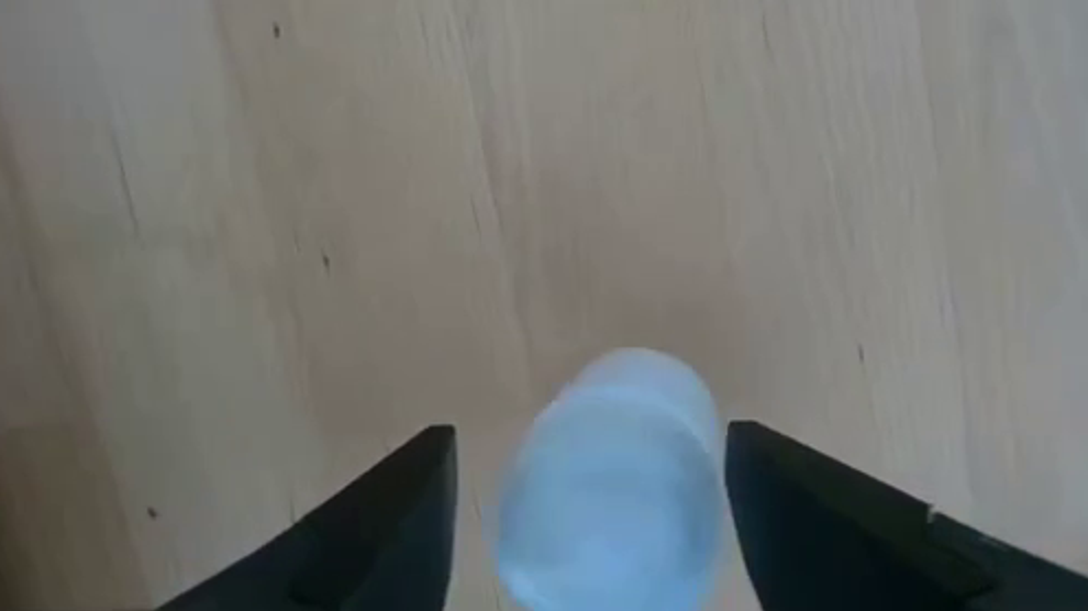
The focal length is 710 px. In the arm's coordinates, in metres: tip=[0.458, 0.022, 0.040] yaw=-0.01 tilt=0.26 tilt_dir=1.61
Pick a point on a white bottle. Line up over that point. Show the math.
White bottle: pixel (614, 489)
Spot straight below the gripper: (599, 458)
Offset right in the image ≈ 0.001 m
Offset up in the image ≈ 0.001 m
Image right, in the arm's axes = (cos(yaw), sin(yaw)) = (cos(-0.01), sin(-0.01)) = (1.000, -0.010)
Image up, in the arm's axes = (-sin(yaw), cos(yaw)) = (0.010, 1.000)
Move = offset right × image right + offset up × image up = 0.001 × (1.000, -0.010) + 0.001 × (0.010, 1.000) = (0.001, 0.001) m
Target = tip + move = (0.458, 0.022) + (0.001, 0.001) = (0.459, 0.023) m
Length of the move = √(0.001² + 0.001²) = 0.001 m
Already lined up (within 0.02 m)? 0.001 < 0.02, so yes
